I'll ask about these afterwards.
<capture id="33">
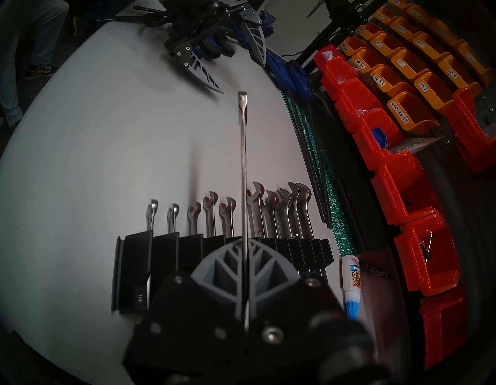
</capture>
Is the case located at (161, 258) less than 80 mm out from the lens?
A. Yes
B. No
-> B
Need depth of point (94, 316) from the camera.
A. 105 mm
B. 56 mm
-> A
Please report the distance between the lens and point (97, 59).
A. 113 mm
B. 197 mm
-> B
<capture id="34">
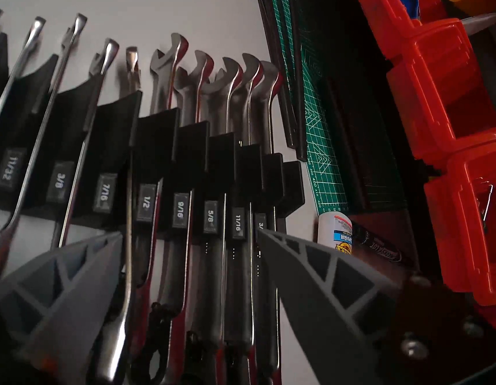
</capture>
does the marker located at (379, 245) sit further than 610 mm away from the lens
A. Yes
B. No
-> B
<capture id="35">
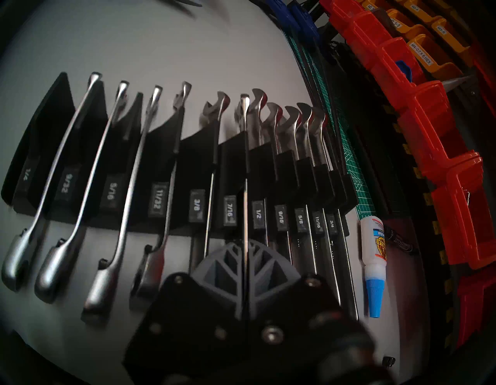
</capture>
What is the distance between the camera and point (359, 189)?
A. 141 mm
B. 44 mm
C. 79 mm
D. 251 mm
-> D
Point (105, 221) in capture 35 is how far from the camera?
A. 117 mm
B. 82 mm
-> B
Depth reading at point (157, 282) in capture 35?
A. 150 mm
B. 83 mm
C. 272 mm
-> B
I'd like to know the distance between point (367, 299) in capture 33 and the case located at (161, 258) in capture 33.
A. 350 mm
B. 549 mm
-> A
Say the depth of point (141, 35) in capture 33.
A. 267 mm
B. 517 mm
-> A
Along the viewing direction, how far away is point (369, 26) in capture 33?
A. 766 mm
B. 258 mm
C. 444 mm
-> C
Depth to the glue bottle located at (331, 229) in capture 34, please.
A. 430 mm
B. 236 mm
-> B
